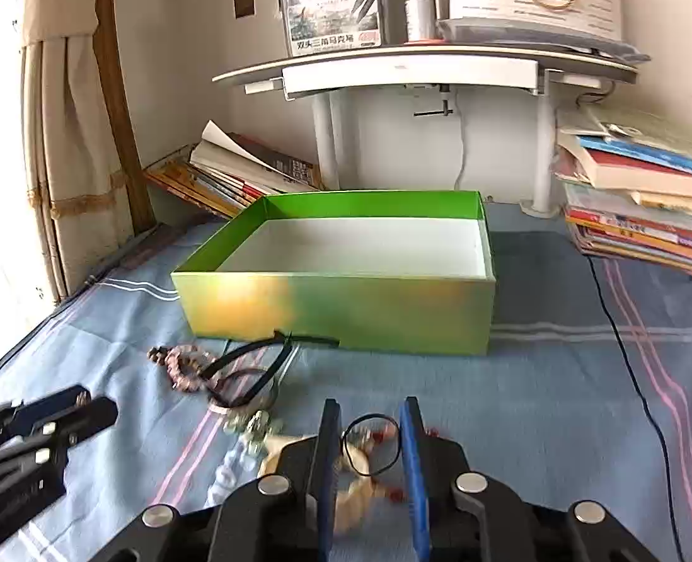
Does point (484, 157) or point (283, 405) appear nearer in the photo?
point (283, 405)

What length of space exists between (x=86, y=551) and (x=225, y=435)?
14.3cm

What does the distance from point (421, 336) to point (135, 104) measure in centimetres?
61.0

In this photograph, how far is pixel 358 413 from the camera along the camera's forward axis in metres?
0.263

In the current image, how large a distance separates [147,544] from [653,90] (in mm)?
752

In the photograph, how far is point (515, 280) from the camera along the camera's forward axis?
384 mm

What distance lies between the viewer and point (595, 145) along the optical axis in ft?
1.102

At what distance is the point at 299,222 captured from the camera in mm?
498

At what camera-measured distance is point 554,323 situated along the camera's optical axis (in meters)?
0.318

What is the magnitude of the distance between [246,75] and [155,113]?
0.341 m

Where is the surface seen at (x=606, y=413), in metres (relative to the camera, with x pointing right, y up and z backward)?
(0.188, -0.093, -0.223)

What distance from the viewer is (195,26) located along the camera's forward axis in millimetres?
602

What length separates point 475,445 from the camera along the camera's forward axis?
22.5cm

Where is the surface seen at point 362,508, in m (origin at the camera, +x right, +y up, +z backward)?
(0.007, -0.122, -0.185)

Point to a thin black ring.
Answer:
(371, 445)

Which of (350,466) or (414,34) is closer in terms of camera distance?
(350,466)

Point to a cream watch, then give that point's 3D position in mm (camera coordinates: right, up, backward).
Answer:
(357, 492), at (5, -109, -180)

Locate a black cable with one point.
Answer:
(640, 394)

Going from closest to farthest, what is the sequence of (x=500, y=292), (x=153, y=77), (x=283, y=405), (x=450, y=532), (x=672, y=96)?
(x=450, y=532) < (x=283, y=405) < (x=500, y=292) < (x=672, y=96) < (x=153, y=77)

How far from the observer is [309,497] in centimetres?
7.2
